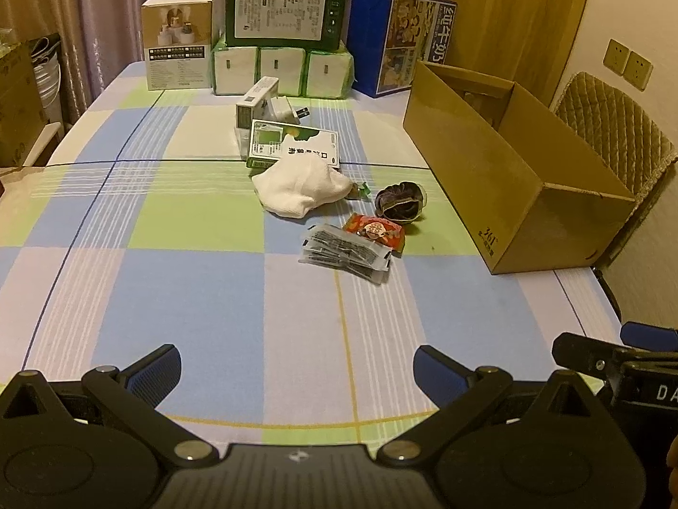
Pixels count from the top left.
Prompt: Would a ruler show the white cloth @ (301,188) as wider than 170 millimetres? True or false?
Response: False.

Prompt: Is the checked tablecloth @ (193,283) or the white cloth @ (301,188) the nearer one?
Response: The checked tablecloth is in front.

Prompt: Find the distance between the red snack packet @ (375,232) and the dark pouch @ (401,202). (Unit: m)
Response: Approximately 0.046 metres.

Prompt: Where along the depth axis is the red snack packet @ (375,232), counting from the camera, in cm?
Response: Depth: 37.4 centimetres.

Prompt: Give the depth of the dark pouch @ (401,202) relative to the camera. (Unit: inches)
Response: 14.9 inches from the camera.

